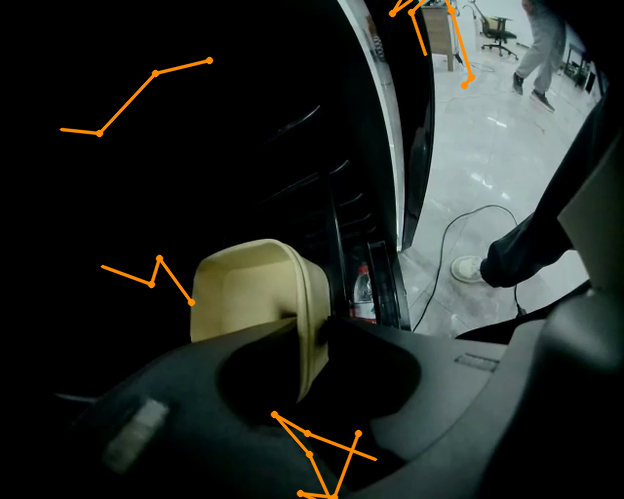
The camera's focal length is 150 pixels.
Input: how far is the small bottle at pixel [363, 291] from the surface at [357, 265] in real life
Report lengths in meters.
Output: About 0.079m apart.
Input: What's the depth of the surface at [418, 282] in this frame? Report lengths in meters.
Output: Around 0.563m.
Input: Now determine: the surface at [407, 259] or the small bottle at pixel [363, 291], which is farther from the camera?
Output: The surface at [407, 259], it's more distant.
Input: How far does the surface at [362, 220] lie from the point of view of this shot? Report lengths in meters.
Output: Around 0.295m.
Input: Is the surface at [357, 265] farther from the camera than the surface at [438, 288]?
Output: No
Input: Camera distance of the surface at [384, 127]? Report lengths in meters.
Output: The camera is 0.115m from the surface at [384, 127].
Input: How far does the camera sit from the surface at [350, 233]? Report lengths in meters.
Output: About 0.346m from the camera.
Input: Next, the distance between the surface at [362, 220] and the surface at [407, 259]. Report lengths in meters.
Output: roughly 0.469m
